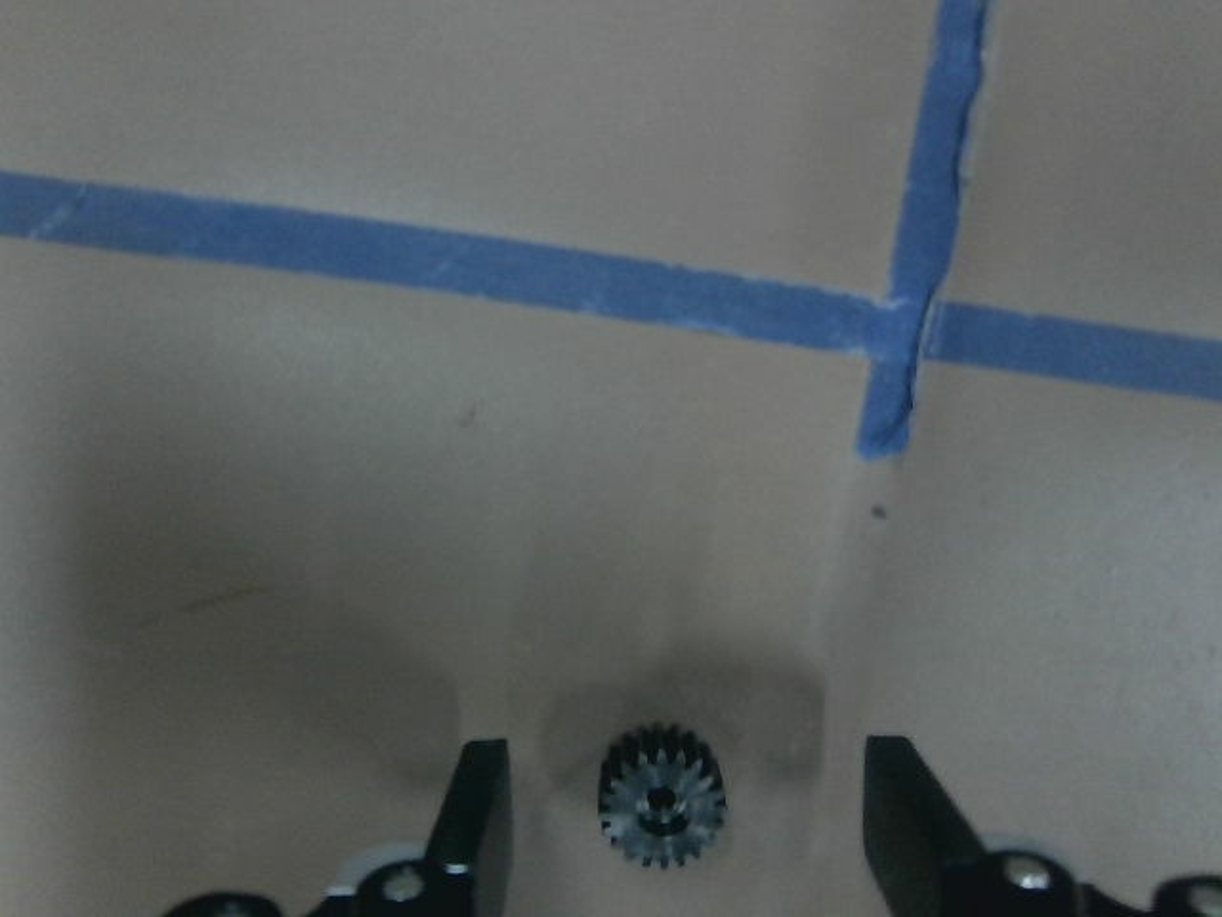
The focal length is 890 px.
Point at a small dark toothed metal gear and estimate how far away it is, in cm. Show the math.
Pixel: (659, 784)
Edges: (647, 728), (674, 861)
Span in pixels = √((674 - 647)² + (861 - 728)²) = 136 px
Actual span ≈ 2.2 cm
Depth = focal length × actual span / span in pixels = 890 × 2.2 / 136 = 14.4 cm
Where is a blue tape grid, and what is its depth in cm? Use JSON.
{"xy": [909, 329], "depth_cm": 14.8}
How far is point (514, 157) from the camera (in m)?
0.14
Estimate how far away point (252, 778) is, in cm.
15.9
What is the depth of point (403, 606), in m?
0.15
